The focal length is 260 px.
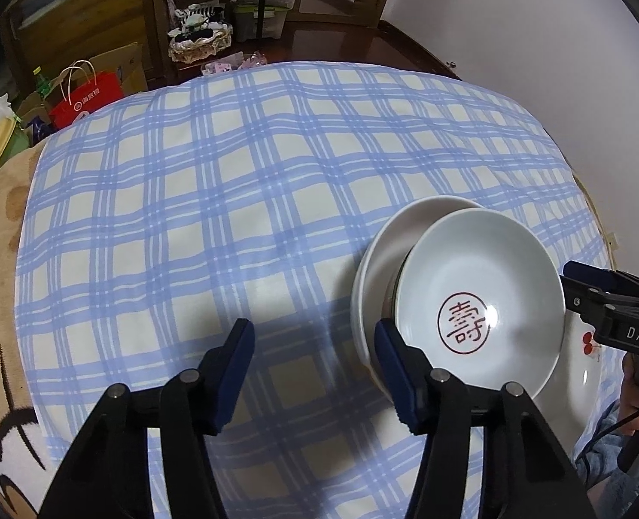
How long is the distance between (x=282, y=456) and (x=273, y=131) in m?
0.251

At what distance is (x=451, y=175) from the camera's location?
233 millimetres

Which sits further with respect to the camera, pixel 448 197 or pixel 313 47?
pixel 313 47

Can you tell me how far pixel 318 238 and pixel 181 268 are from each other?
9.9cm

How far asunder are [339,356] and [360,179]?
137 millimetres

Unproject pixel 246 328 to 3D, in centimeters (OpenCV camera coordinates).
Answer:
(-3.1, 2.9, 10.6)

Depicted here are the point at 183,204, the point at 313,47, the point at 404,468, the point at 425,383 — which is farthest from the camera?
the point at 313,47

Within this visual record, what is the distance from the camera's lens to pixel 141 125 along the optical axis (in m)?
0.196

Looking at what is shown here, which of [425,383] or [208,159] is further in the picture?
[208,159]

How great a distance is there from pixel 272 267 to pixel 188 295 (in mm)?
60

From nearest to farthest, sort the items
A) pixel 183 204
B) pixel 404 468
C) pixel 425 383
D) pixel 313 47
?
1. pixel 425 383
2. pixel 404 468
3. pixel 183 204
4. pixel 313 47

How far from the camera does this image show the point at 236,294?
163 mm

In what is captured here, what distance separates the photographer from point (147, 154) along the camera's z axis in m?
0.192

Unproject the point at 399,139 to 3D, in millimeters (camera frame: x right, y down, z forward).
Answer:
(81, -121, 241)

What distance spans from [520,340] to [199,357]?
0.211 meters

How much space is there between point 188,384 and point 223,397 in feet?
0.039

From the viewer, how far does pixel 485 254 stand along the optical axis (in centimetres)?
15.1

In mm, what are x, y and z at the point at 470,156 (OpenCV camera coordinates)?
(173, -116, 251)

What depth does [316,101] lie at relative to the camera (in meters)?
0.239

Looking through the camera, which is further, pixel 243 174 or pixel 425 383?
pixel 243 174

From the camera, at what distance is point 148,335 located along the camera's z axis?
14.1cm

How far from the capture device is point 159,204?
0.595 ft

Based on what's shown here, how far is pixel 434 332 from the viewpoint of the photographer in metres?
0.148
